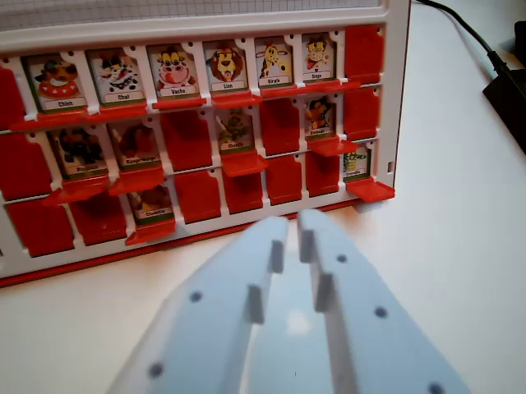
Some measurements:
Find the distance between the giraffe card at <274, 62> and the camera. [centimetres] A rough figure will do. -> 19 cm
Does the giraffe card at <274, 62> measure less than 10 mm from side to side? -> no
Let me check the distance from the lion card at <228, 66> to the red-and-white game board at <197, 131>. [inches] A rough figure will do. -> 2 in
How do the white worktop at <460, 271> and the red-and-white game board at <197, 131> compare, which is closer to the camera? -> the red-and-white game board
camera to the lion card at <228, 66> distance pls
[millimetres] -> 178 mm
